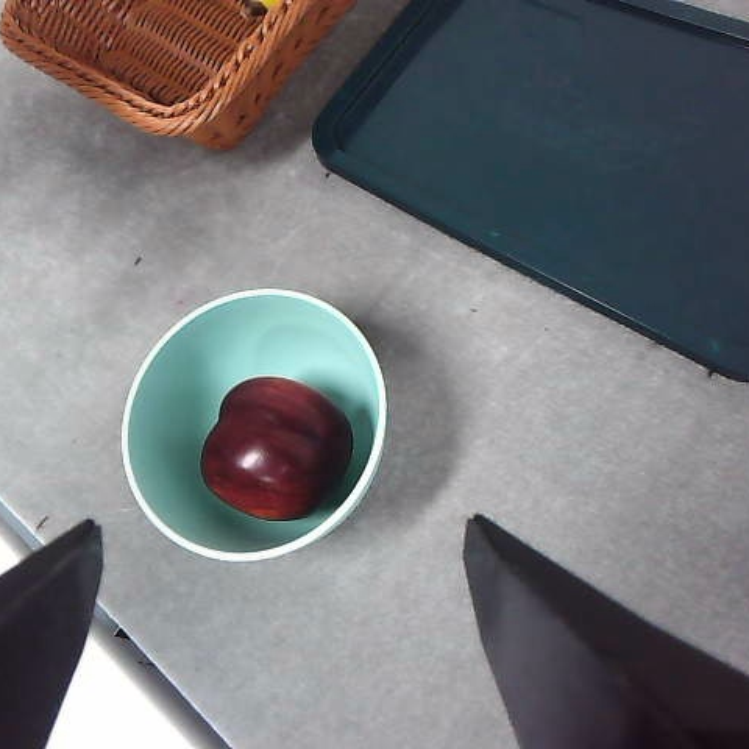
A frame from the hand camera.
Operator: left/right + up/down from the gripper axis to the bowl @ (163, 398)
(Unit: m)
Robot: Left by 0.056 m and down by 0.058 m
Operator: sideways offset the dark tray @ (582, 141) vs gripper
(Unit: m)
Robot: Right by 0.149 m
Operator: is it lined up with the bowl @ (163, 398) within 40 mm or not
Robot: Nope
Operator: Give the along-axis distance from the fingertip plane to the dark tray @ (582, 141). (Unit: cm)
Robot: Approx. 26.5 cm
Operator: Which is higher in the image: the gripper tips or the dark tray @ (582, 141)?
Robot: The dark tray @ (582, 141)
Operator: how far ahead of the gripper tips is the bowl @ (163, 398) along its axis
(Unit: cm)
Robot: Approx. 19.8 cm
